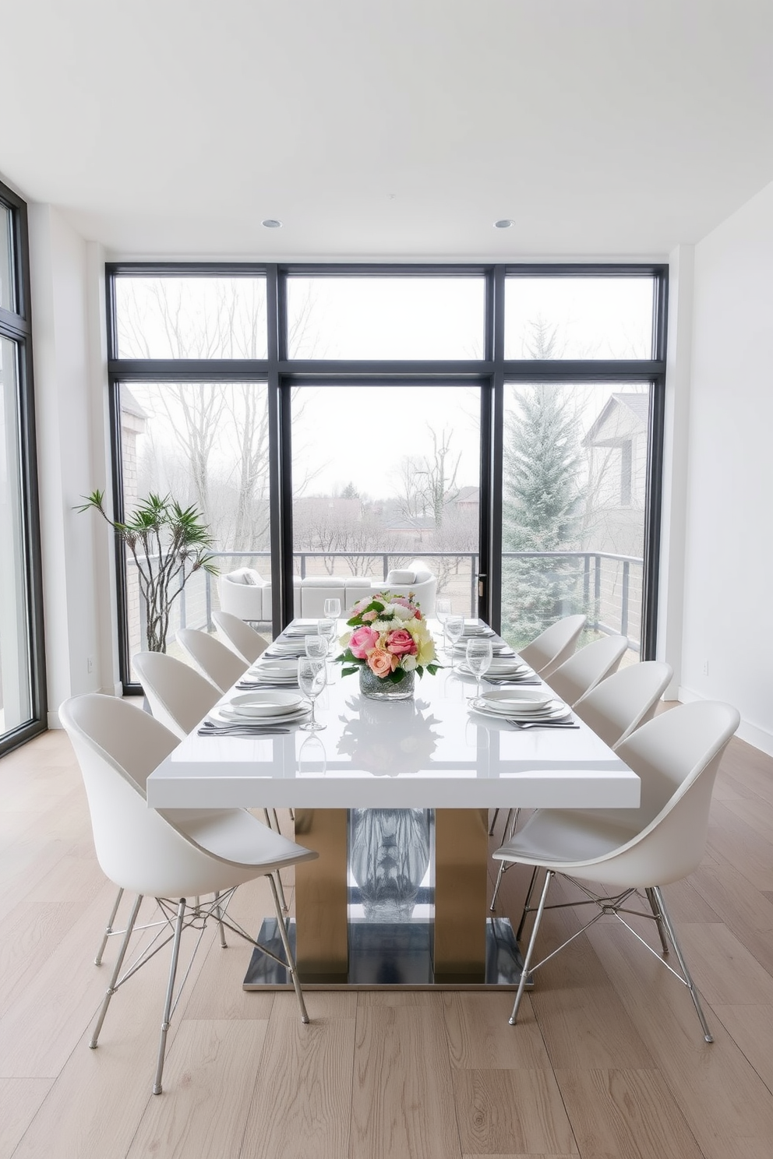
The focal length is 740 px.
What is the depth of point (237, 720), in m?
1.93
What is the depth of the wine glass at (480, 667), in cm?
213.3
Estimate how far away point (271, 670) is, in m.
2.57
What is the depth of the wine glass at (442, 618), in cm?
306.6
